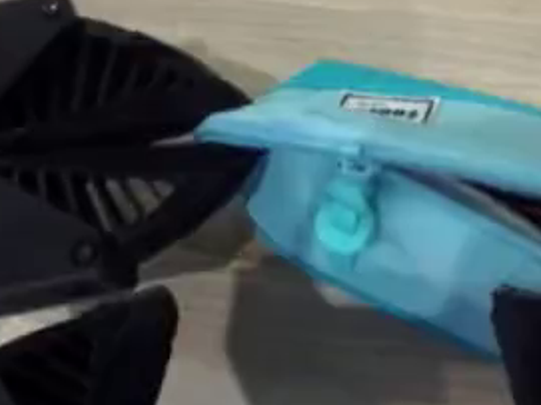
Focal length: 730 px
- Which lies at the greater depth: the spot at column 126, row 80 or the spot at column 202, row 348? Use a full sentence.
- Of the spot at column 126, row 80 and the spot at column 202, row 348, the one farther from the camera is the spot at column 202, row 348.
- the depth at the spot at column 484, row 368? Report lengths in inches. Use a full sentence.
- The range from the camera to the spot at column 484, row 368 is 10.5 inches.
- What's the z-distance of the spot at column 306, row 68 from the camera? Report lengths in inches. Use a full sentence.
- The camera is separated from the spot at column 306, row 68 by 10.9 inches.
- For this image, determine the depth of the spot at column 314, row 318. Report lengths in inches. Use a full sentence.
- The camera is separated from the spot at column 314, row 318 by 11.4 inches.
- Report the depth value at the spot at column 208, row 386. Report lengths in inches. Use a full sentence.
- From the lens, the spot at column 208, row 386 is about 11.9 inches away.
